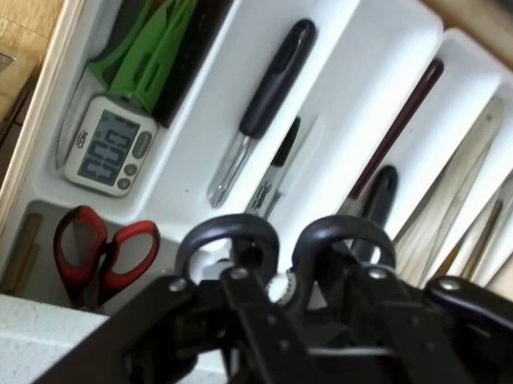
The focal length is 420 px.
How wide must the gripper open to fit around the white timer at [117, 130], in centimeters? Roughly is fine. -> 6 centimeters wide.
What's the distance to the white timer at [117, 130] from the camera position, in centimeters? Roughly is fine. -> 36 centimeters.
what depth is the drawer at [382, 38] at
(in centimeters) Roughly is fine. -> Maybe 40 centimeters.
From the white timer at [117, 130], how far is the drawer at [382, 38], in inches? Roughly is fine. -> approx 10 inches
